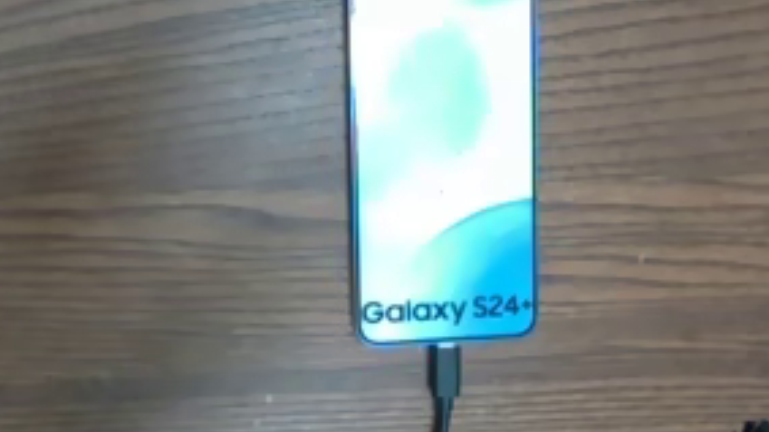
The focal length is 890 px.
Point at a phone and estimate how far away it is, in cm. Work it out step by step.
Position in the image: (441, 1)
Edge pixels: (352, 146), (534, 143)
Size in the image = √((534 - 352)² + (146 - 143)²) = 182 px
Real size ≈ 7.4 cm
Distance = focal length · real size / size in the image = 890 · 7.4 / 182 = 36.2 cm
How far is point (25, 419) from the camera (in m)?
0.345
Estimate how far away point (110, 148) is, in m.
0.343
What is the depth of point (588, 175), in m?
0.370
